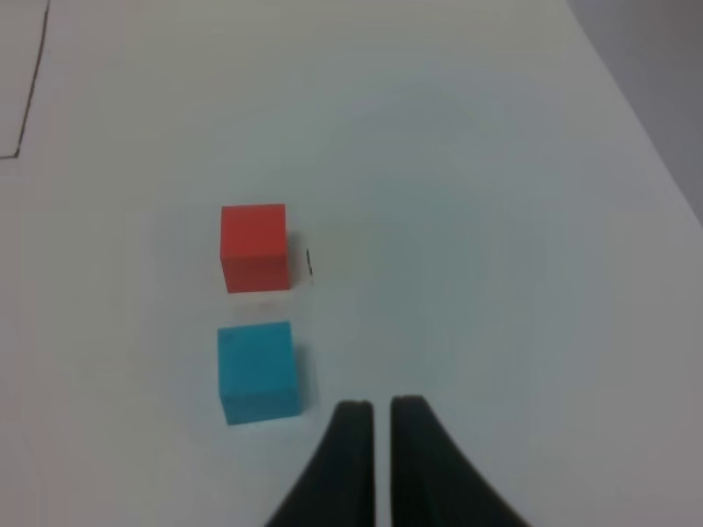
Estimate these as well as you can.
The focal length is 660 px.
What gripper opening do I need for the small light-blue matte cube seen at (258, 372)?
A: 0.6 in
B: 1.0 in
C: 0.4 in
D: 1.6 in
D

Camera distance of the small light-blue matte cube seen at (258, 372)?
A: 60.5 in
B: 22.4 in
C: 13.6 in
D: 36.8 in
C

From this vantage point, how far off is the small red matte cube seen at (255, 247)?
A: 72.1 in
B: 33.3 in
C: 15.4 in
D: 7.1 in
C

